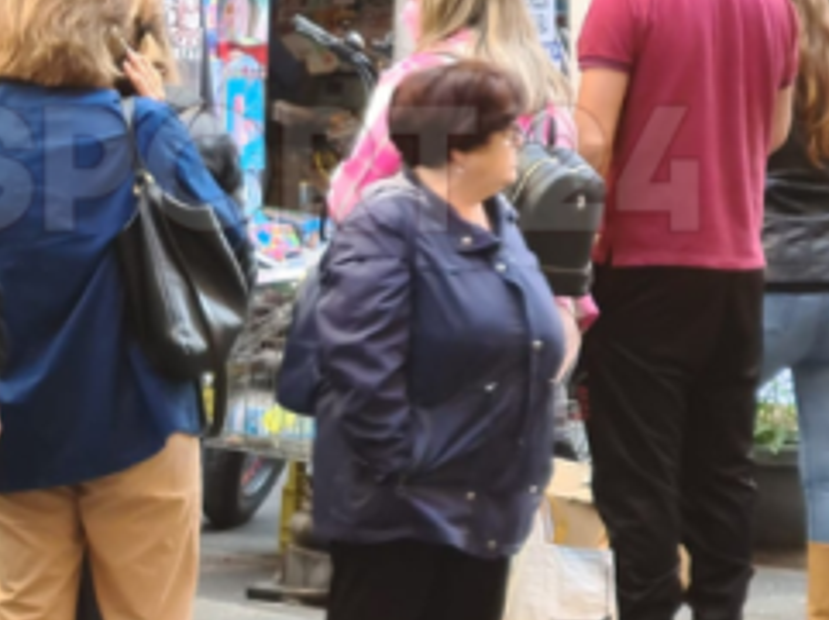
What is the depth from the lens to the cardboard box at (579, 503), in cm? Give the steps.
Edge pixels: (566, 458), (580, 547)
Physical size across the line of sight ≈ 20.3 cm
Size in the image = sqrt((580 - 566)^2 + (547 - 458)^2) = 90 px
Focal length ≈ 6760 px
Distance from the camera = focal length * physical size / size in the image = 6760 * 20.3 / 90 = 1524.8 cm
